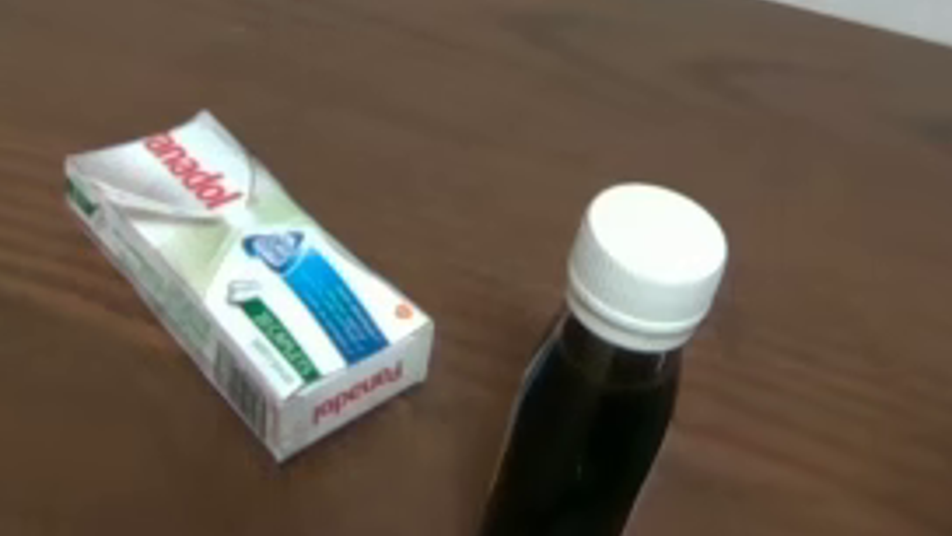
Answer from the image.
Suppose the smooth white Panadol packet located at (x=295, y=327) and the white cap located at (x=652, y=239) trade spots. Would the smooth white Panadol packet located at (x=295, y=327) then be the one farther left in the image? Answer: no
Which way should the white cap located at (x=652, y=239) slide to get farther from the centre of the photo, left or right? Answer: right
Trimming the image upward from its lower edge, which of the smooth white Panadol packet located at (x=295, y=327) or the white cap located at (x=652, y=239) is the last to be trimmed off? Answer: the white cap
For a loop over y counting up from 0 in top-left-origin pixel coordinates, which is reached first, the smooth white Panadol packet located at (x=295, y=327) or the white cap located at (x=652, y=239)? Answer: the white cap
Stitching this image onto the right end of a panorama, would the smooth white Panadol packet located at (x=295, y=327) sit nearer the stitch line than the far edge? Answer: yes
